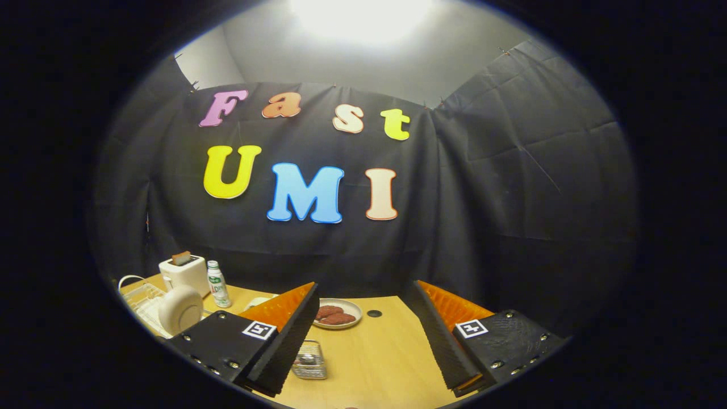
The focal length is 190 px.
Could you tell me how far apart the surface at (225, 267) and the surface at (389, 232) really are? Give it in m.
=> 0.835 m
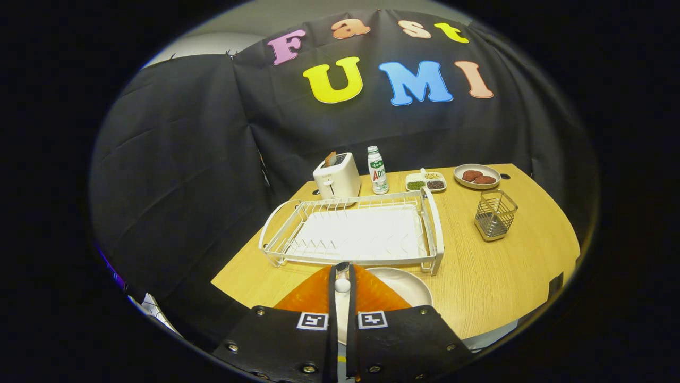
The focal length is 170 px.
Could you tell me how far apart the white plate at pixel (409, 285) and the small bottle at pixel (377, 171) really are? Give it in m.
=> 0.428 m
